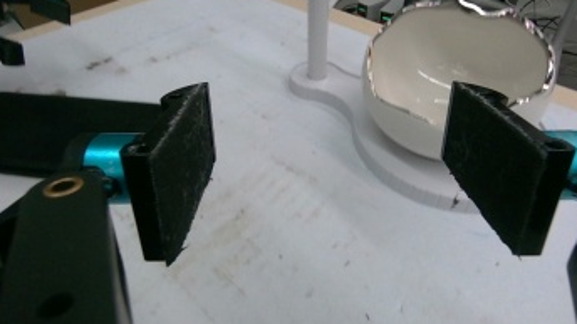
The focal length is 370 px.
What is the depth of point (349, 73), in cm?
39.2
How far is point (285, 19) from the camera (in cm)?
53.0
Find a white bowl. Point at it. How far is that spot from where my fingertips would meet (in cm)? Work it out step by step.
Where the fingertips would meet: at (328, 148), depth ~ 11.2 cm
White bowl: at (458, 39), depth ~ 30.1 cm
Ahead = object depth - fingertip depth = 30.1 - 11.2 = 18.9 cm
Right of the fingertips ~ 12.3 cm
Down from the fingertips ~ -7.9 cm
Distance = sqrt(ahead**2 + right**2 + down**2) = sqrt(18.9**2 + 12.3**2 + (-7.9)**2) = 23.9 cm
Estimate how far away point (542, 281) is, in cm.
22.7
